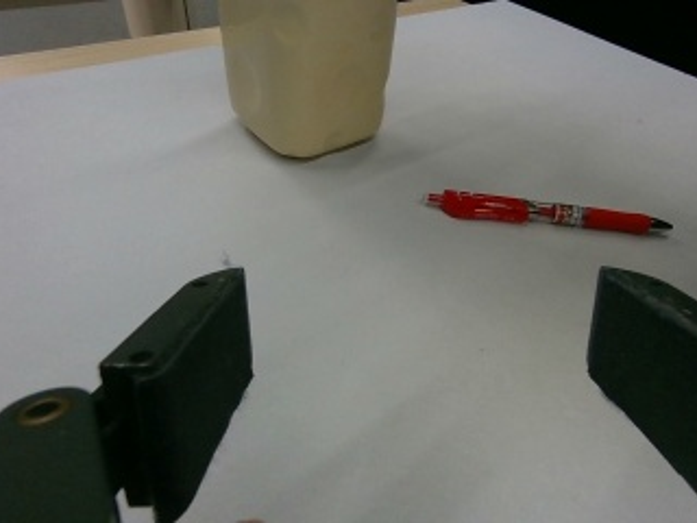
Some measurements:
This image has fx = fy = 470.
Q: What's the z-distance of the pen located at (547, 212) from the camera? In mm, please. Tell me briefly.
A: 268 millimeters from the camera.
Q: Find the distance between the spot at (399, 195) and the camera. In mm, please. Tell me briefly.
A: 285 millimeters.
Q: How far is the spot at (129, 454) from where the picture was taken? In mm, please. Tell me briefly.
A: About 69 millimeters.
